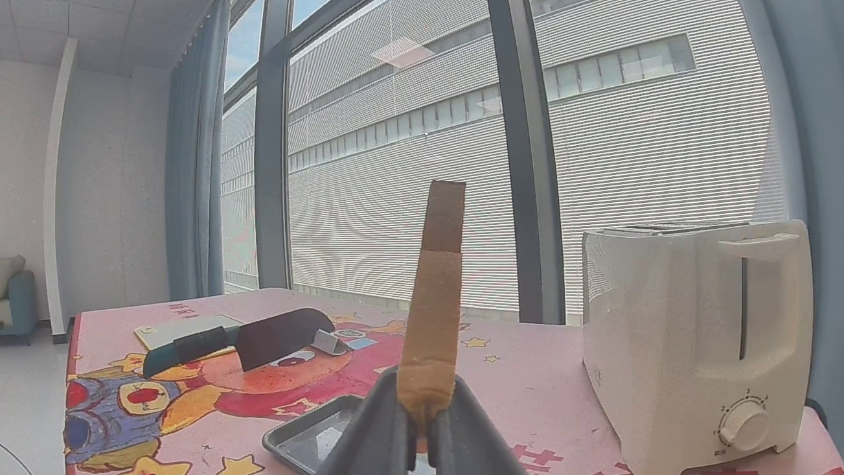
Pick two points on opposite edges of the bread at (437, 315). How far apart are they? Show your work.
Real size ≈ 1.3 cm
Endpoints: (409, 313), (459, 318)
Size in the image = sqrt((459 - 409)^2 + (318 - 313)^2) = 50 px
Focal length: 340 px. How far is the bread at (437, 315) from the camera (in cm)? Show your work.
Depth = focal length * real size / size in the image = 340 * 1.3 / 50 = 8.8 cm
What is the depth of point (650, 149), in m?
0.730
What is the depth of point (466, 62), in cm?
105.1
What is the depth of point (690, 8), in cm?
64.0
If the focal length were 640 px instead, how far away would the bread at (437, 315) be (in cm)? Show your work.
Depth = focal length * real size / size in the image = 640 * 1.3 / 50 = 16.6 cm
